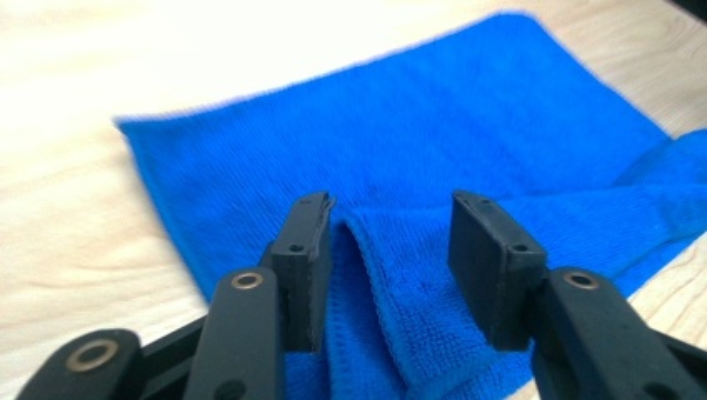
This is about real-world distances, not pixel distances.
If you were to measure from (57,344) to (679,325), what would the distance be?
24.3 cm

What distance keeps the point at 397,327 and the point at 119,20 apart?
8.16 inches

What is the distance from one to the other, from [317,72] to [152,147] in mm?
96

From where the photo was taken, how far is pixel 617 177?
0.211 metres

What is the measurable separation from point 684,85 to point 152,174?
0.401 m

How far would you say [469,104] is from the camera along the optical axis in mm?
214

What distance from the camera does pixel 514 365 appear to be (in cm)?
11.0

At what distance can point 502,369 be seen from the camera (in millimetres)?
107

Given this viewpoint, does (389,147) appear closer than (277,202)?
No

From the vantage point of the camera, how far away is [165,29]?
193 mm

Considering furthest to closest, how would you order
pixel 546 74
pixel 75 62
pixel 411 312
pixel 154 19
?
pixel 546 74
pixel 154 19
pixel 75 62
pixel 411 312

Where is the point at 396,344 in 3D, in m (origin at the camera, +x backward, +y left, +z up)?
(-0.099, -0.011, -0.039)

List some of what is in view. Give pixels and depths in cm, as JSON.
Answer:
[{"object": "cloth", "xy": [417, 142], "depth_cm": 18.7}]

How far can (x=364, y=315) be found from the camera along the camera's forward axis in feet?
0.366

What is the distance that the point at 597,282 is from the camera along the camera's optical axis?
6.6 centimetres

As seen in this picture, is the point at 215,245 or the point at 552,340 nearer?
the point at 552,340

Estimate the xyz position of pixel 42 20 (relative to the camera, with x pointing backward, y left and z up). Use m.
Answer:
(-0.176, 0.153, 0.088)

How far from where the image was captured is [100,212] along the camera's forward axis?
0.131 meters
